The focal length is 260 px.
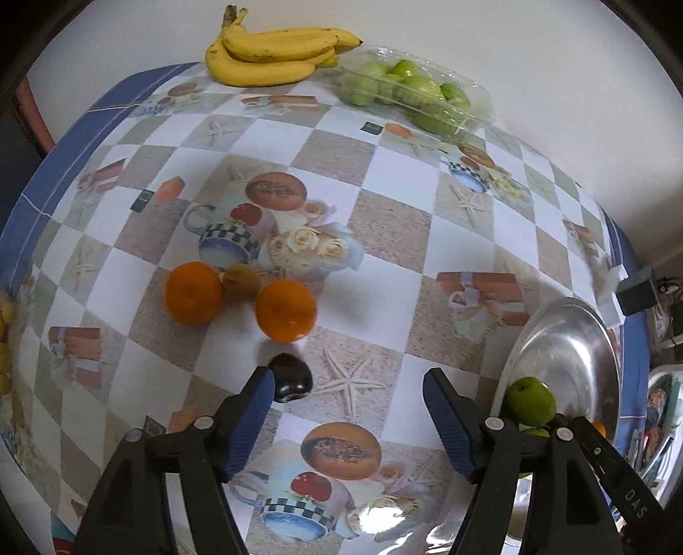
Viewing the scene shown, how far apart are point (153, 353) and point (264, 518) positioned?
0.14 m

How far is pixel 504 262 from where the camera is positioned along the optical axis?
209 mm

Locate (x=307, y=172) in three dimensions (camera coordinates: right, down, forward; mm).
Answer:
(-34, -109, 204)

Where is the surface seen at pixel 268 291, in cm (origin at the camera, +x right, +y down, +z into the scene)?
(-4.4, -0.5, 14.4)

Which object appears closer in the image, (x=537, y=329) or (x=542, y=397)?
(x=542, y=397)

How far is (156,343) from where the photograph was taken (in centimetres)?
14.8

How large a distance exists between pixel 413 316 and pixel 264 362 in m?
0.11

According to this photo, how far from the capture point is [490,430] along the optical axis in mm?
67

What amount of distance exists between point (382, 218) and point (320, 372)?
0.414 ft

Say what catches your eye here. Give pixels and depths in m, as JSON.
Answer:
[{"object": "steel bowl", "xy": [568, 342], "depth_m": 0.195}, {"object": "small brown fruit", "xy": [240, 282], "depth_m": 0.150}, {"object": "bench", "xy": [384, 239], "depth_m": 0.196}, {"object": "green fruit", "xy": [530, 401], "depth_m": 0.144}, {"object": "dark fruit", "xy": [291, 378], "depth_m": 0.139}]

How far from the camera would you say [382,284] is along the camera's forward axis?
0.18 metres

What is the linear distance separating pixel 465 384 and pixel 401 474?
80mm

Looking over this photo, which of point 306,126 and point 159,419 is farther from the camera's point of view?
point 306,126

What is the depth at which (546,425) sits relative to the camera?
0.16m

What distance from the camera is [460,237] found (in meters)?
0.21

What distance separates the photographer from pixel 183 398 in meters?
0.14

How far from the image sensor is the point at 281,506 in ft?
0.42

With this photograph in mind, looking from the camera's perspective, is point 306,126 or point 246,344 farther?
point 306,126
